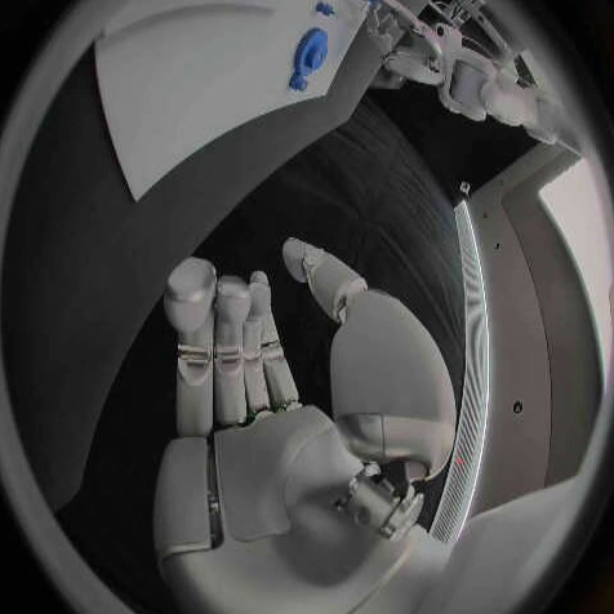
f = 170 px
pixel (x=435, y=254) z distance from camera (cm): 120.3
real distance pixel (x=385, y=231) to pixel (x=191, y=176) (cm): 109.6
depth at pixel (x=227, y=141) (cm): 17.3
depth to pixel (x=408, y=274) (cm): 101.6
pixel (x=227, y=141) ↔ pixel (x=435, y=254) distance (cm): 157.0
